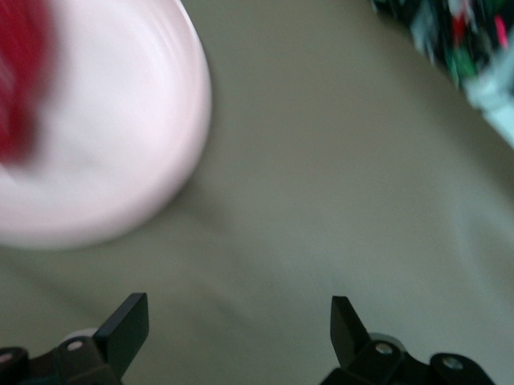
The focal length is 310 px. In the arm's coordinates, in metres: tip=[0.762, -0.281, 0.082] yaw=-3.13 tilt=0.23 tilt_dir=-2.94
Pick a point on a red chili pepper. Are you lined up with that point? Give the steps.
Red chili pepper: at (24, 18)
Going straight down, the gripper lands at: (223, 270)
Offset right in the image: about -0.123 m
Offset up in the image: about 0.176 m
Image right, in the arm's axes = (cos(yaw), sin(yaw)) = (cos(-3.13), sin(-3.13)) = (-1.000, -0.012)
Image up, in the arm's axes = (-sin(yaw), cos(yaw)) = (0.012, -1.000)
Move = offset right * image right + offset up * image up = -0.123 * (-1.000, -0.012) + 0.176 * (0.012, -1.000) = (0.125, -0.175) m
Goal = tip + move = (0.762, -0.281) + (0.125, -0.175) = (0.887, -0.456) m
Distance to move = sqrt(0.125^2 + (-0.175)^2) = 0.215 m
Lined up (within 0.02 m)? 0.215 >= 0.02, so no
